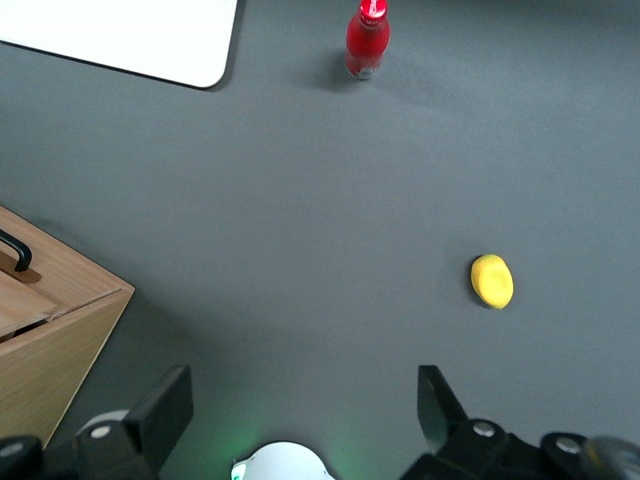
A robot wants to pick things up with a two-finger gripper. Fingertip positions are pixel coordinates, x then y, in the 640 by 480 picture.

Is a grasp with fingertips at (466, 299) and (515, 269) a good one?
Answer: Yes

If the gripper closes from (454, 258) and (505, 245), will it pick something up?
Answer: No

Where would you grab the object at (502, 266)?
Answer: [[472, 302], [508, 256]]

